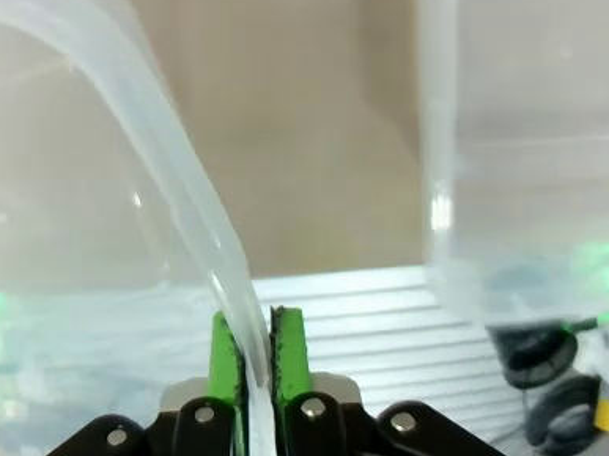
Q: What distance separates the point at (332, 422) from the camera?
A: About 10.6 cm
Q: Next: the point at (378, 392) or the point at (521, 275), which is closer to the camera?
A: The point at (521, 275)
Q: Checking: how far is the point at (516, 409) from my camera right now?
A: About 72.1 cm
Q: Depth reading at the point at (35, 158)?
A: About 28.3 cm
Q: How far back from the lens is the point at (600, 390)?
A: About 65.8 cm
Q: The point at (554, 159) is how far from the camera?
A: About 33.7 cm
